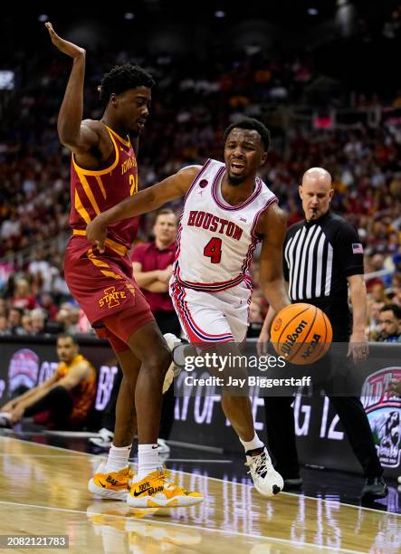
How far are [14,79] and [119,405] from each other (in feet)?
176

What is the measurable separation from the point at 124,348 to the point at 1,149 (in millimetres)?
46487

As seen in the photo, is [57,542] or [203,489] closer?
[57,542]

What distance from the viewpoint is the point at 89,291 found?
10.2 meters

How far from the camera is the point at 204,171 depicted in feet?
32.9

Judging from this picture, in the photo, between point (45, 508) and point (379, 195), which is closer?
point (45, 508)

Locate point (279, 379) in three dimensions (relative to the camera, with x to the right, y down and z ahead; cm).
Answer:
(52, 67, 1205)

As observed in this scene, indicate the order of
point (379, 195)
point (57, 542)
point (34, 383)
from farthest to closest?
point (379, 195)
point (34, 383)
point (57, 542)

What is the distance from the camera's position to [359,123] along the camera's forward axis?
153 feet

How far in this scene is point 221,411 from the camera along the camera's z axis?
654 inches

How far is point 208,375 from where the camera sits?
13.2 m

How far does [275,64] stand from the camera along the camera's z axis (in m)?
56.8

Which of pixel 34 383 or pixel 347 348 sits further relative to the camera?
pixel 34 383

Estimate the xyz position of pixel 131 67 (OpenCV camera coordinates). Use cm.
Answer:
(-40, -121, 1063)

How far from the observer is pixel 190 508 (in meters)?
10.0

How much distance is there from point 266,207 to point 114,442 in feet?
5.77

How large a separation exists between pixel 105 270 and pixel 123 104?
1027 mm

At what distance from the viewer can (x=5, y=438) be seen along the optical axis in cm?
1716

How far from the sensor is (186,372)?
1255 centimetres

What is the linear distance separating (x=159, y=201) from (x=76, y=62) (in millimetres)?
905

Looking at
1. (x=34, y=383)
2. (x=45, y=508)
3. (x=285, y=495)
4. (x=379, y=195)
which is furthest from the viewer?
(x=379, y=195)

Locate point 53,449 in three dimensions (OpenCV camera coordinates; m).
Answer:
(-1.24, 1.45, 15.55)

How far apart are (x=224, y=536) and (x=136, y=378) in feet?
7.44
